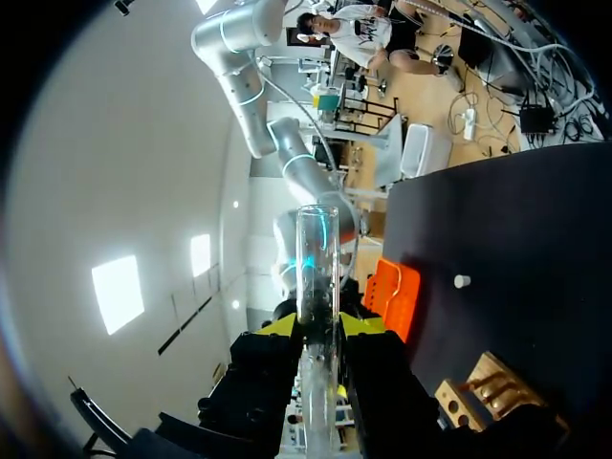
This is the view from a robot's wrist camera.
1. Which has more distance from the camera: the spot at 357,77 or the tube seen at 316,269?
the spot at 357,77
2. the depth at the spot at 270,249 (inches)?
about 207.9 inches
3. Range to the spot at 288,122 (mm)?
about 553 millimetres
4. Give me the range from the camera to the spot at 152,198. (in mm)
about 1594 millimetres
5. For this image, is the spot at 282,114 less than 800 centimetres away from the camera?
yes
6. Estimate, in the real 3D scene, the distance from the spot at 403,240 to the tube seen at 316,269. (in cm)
about 51.5 centimetres
